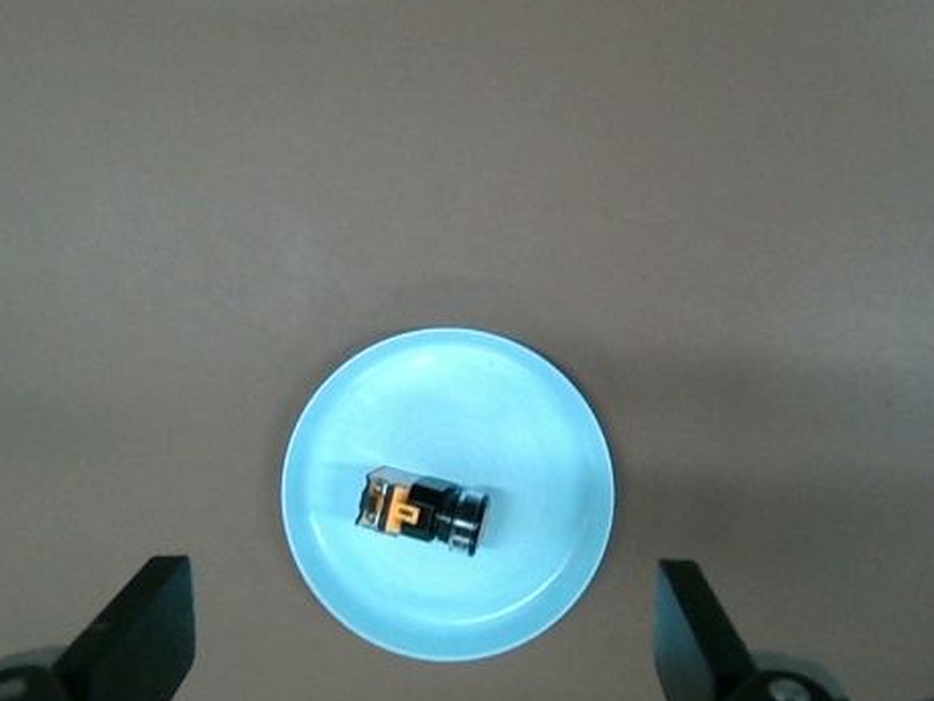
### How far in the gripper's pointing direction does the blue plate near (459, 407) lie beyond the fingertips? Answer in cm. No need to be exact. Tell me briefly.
29 cm in the pointing direction.

